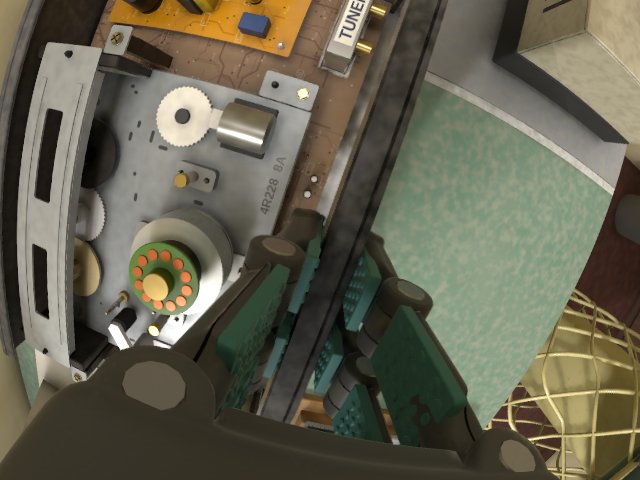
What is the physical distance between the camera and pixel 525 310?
28.1cm

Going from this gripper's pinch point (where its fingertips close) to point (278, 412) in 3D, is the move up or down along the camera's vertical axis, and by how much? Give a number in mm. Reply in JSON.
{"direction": "down", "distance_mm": 50}

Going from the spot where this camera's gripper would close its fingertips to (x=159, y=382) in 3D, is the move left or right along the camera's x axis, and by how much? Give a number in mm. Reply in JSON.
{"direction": "left", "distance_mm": 19}

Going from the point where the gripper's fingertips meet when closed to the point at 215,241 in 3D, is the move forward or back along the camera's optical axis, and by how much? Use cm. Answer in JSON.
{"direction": "forward", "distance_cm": 5.8}

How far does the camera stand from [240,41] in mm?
191

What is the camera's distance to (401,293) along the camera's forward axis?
3.41 inches

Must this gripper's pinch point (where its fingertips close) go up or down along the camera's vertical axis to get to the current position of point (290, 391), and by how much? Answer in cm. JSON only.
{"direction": "down", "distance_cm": 3.9}

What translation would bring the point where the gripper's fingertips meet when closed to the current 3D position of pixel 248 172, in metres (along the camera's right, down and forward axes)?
(-0.044, -0.063, 0.075)

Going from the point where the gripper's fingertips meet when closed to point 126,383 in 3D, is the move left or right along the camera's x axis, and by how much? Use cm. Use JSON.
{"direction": "left", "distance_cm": 2.2}

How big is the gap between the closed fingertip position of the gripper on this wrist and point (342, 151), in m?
0.14

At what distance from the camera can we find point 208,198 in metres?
0.21

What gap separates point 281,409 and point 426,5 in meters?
0.16

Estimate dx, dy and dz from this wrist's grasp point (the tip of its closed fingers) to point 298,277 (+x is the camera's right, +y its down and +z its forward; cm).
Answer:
(-0.5, -1.0, -4.1)

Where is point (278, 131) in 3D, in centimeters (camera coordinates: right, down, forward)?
(-2.6, -6.7, 19.6)

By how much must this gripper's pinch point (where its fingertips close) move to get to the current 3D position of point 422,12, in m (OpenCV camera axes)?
(0.037, -0.100, -0.034)

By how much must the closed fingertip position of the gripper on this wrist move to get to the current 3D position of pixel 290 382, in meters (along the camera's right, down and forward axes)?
(-0.011, 0.034, -0.009)

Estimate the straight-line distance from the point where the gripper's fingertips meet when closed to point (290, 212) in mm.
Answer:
117

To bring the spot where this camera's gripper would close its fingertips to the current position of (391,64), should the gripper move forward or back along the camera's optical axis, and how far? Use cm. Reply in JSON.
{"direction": "back", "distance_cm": 3.0}
